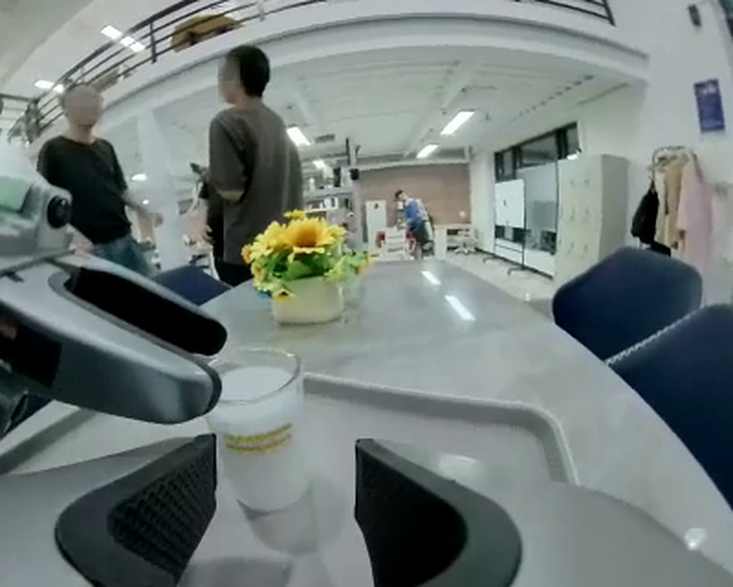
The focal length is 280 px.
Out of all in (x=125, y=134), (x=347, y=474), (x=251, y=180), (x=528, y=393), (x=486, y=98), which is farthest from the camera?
(x=486, y=98)

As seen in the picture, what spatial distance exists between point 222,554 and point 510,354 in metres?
0.337

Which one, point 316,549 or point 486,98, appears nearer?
point 316,549

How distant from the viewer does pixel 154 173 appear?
2.208m

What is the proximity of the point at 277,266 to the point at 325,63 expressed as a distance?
2715mm

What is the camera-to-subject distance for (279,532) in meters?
0.113

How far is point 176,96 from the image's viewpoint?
1.961m

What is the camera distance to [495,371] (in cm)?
29.3

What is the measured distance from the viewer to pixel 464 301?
525 mm

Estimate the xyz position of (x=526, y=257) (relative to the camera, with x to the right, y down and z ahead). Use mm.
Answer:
(3150, -689, 5369)

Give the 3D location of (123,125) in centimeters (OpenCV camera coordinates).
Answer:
(-253.4, -196.5, 202.1)

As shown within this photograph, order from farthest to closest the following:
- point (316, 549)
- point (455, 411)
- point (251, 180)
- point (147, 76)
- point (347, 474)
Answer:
point (147, 76) > point (251, 180) > point (455, 411) > point (347, 474) > point (316, 549)

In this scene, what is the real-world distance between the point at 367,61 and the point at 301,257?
111.15 inches

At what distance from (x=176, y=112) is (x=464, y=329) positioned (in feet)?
11.543

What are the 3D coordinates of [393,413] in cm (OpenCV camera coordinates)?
(2.3, 9.1, 20.7)

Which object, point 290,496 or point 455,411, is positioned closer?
point 290,496

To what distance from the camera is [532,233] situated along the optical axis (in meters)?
5.397

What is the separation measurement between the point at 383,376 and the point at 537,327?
25.7 centimetres

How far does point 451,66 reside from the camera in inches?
110.89

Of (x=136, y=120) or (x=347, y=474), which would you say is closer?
(x=347, y=474)

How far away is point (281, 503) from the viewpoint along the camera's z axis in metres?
0.127

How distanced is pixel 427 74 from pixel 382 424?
3.990 metres

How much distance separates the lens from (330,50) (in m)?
1.991
